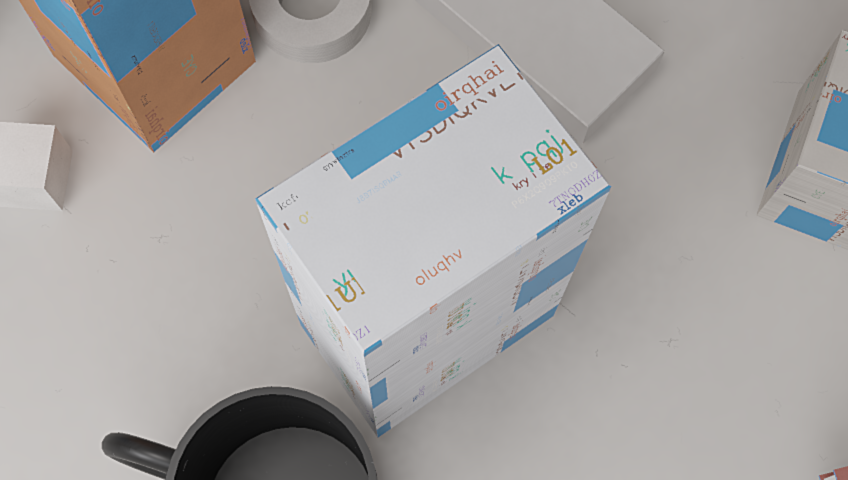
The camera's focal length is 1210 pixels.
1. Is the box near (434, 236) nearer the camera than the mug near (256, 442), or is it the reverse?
The box, it seems.
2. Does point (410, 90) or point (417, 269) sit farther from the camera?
I think point (410, 90).
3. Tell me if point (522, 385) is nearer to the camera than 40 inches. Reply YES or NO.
YES
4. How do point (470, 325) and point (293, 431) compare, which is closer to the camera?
Point (470, 325) is in front.
